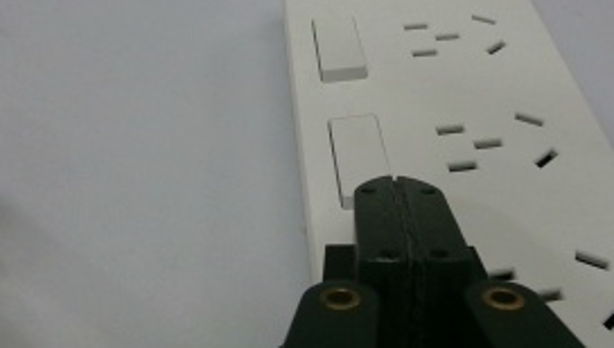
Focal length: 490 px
Find the distance between the point at [581, 143] and the camera. Use millimetres.
128
Compute the depth of the point at [136, 229] in camera coordinates. Use millimetres.
151
How far off is the point at [136, 229] from the point at [156, 75] in millimetres?
64
camera distance: the point at [348, 181] less than the point at [251, 172]? Return a boolean.
True
Measure how far the point at [262, 220] and the point at [251, 172] are from each other. Use millimetres.
18
Could you tell me how far apart the point at [348, 181] and the point at [581, 143] really are in millimetres?
66
